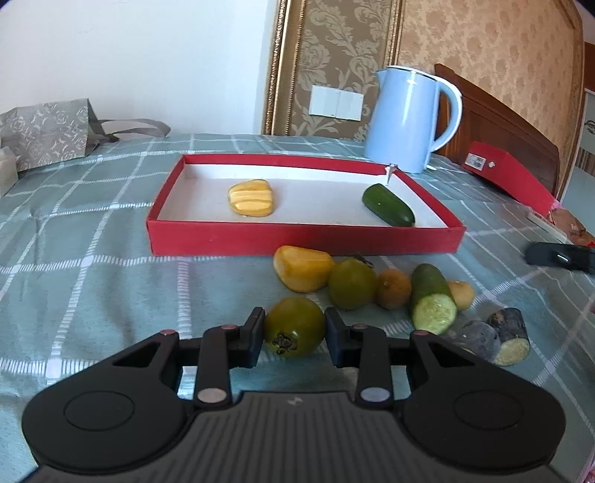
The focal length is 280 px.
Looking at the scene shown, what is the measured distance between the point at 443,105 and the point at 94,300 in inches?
43.48

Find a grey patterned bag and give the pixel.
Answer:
[48,132]

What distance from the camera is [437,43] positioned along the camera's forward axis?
74.2cm

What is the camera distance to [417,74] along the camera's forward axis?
458mm

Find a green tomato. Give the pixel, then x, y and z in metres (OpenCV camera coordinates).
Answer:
(293, 325), at (0.000, 0.038, 0.131)

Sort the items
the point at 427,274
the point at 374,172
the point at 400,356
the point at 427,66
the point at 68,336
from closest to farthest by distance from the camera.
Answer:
the point at 400,356 < the point at 68,336 < the point at 427,274 < the point at 374,172 < the point at 427,66

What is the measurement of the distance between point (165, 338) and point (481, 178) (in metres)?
0.910

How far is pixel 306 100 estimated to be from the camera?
2.314 ft

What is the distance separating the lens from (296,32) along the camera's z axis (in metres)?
0.574

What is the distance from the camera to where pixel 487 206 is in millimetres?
461

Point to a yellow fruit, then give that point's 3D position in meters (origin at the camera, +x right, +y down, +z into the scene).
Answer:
(302, 268), at (0.006, 0.015, 0.194)

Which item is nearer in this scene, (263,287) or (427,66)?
(263,287)

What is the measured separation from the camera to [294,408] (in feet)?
0.182

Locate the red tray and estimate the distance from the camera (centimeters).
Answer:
(305, 237), 22.5 centimeters

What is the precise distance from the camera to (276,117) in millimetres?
700

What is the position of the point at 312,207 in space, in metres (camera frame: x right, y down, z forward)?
(0.022, -0.046, 0.318)

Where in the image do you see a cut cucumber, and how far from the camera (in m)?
[433,299], 0.168 m

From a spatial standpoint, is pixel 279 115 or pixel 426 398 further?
pixel 279 115

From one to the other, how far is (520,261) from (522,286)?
0.078 metres

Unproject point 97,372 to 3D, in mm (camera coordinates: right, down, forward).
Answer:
(-55, 35, 58)

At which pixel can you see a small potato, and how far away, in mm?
[463,293], 192 mm

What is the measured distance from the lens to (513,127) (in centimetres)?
102.0

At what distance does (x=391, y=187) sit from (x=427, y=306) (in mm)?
282
